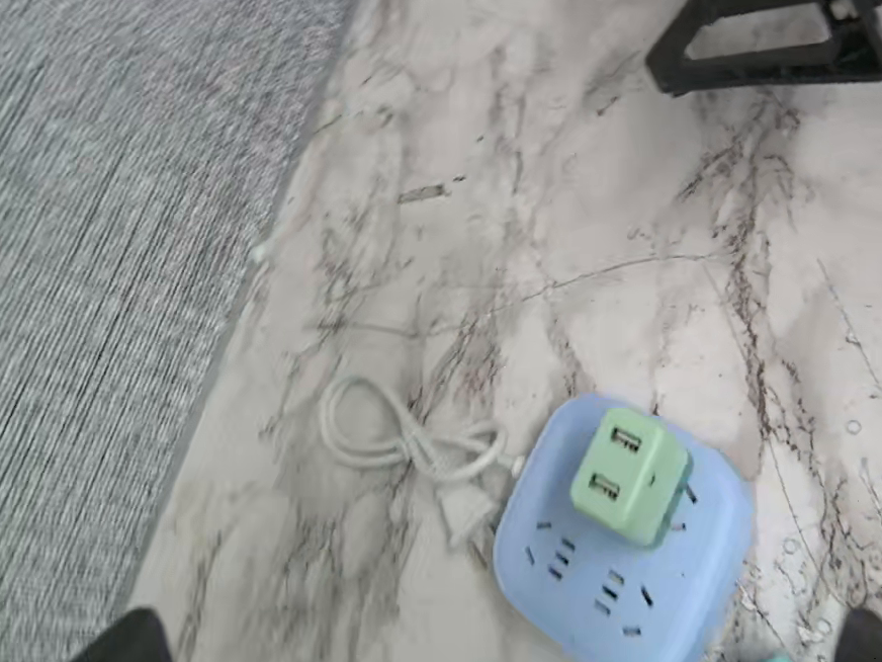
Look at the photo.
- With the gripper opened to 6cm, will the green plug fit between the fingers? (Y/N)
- Y
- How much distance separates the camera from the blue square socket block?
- 27.8cm
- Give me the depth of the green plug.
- 24.8cm
